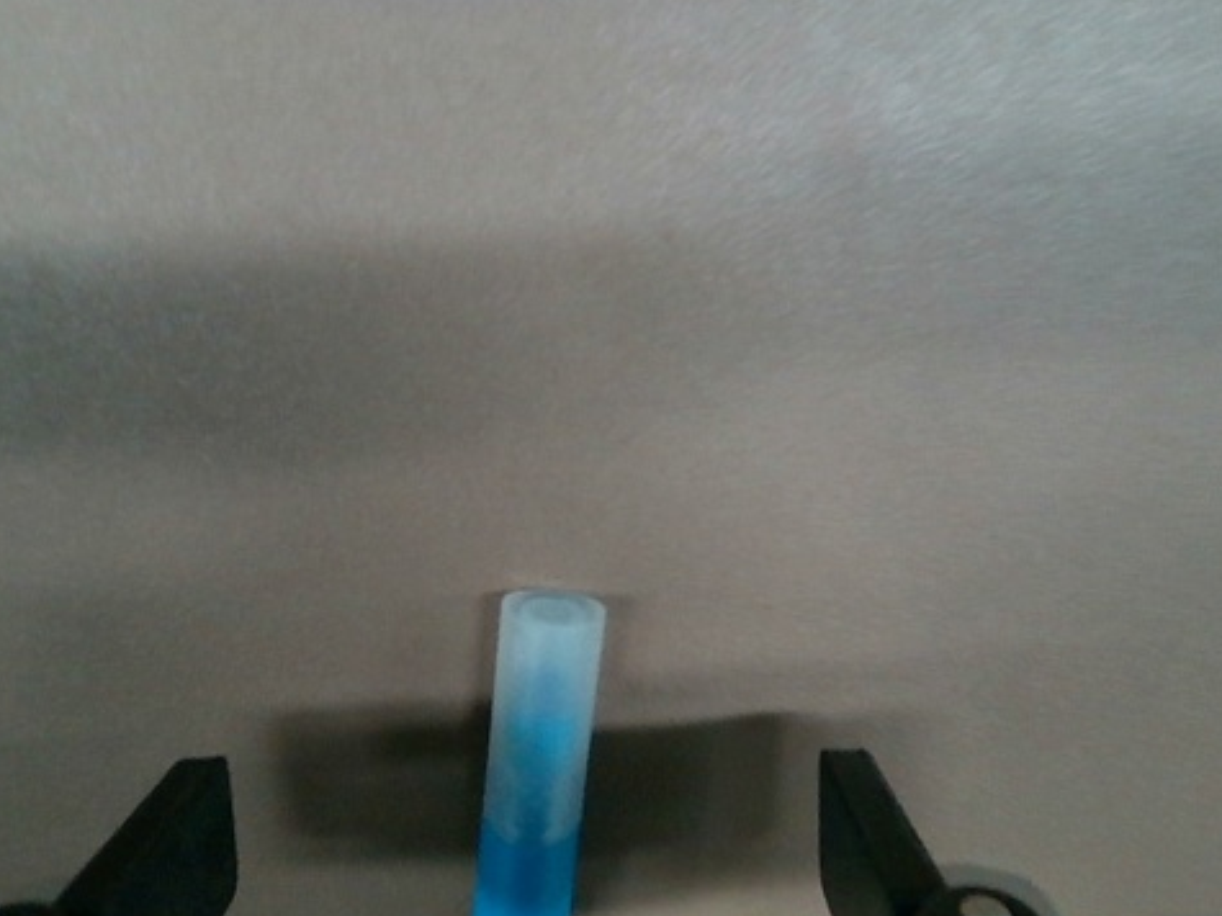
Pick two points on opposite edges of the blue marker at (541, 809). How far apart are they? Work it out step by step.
Physical size ≈ 1.4 cm
Opposite edges: (484, 803), (579, 813)
Apparent size = √((579 − 484)² + (813 − 803)²) = 96 px
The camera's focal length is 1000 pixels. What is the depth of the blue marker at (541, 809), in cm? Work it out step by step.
Depth = focal length × physical size / apparent size = 1000 × 1.4 / 96 = 14.6 cm
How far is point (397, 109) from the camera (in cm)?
13.2
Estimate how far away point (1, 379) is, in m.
0.138
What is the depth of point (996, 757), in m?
0.153
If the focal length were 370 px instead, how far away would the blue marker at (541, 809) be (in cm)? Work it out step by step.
Depth = focal length × physical size / apparent size = 370 × 1.4 / 96 = 5.4 cm
